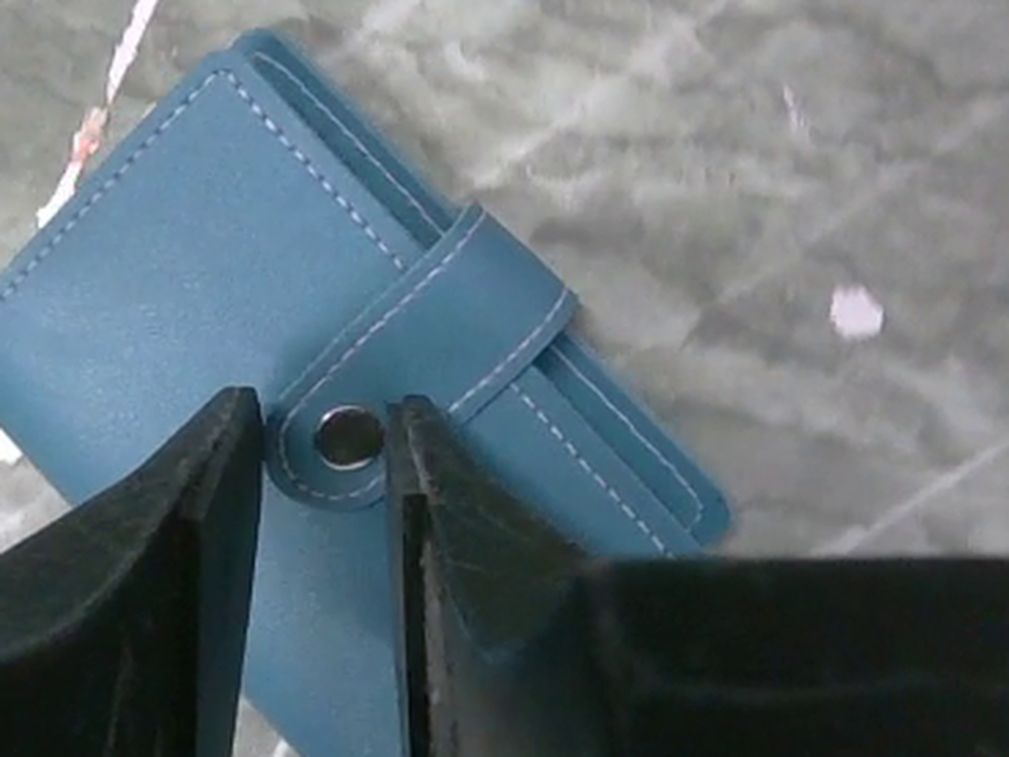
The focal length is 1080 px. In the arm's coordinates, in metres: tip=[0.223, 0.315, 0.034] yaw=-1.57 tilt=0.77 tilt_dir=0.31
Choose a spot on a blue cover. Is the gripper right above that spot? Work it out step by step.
Blue cover: pixel (253, 239)
Where the gripper would land: (347, 402)
Error right in the picture ≈ -0.014 m
Error up in the picture ≈ 0.023 m
Picture right, in the arm's axes = (cos(yaw), sin(yaw)) = (cos(-1.57), sin(-1.57)) = (0.001, -1.000)
Picture up, in the arm's axes = (-sin(yaw), cos(yaw)) = (1.000, 0.001)
Move = error right × picture right + error up × picture up = -0.014 × (0.001, -1.000) + 0.023 × (1.000, 0.001) = (0.023, 0.014) m
Target = tip + move = (0.223, 0.315) + (0.023, 0.014) = (0.246, 0.329) m
Length of the move = √(0.023² + 0.014²) = 0.027 m
Lined up (within 0.02 m)? 0.027 ≥ 0.02, so no
